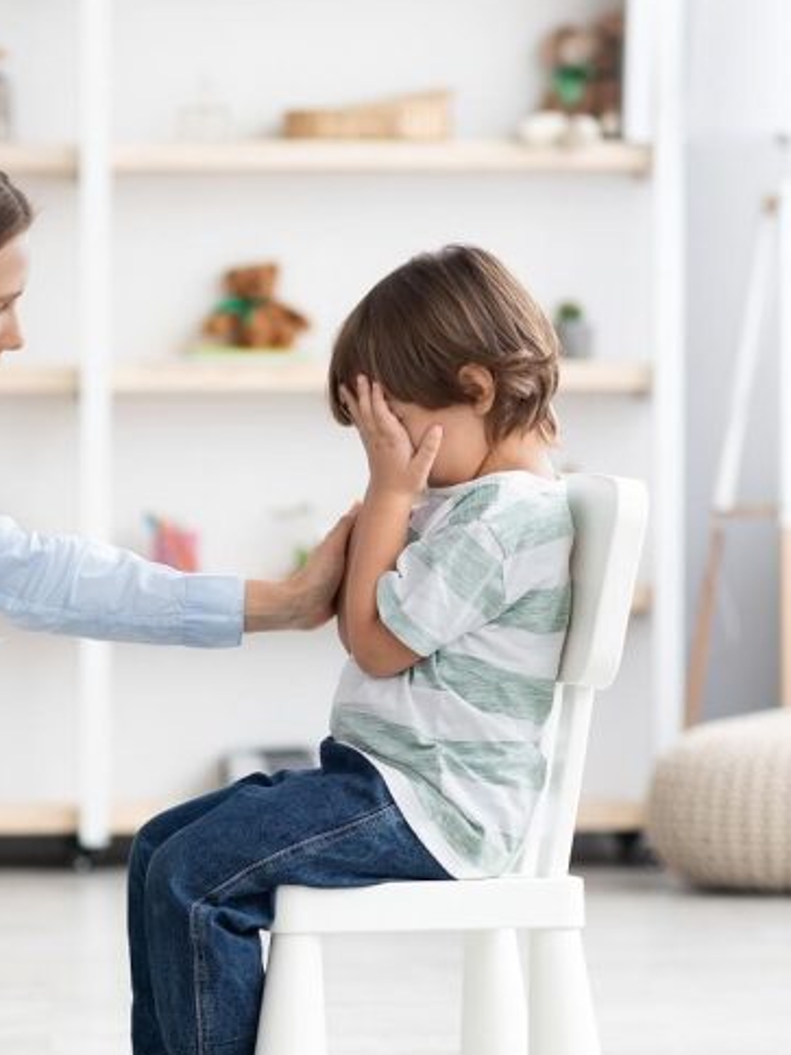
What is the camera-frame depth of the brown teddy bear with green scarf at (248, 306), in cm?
966.4
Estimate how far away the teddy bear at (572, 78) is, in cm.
964.1
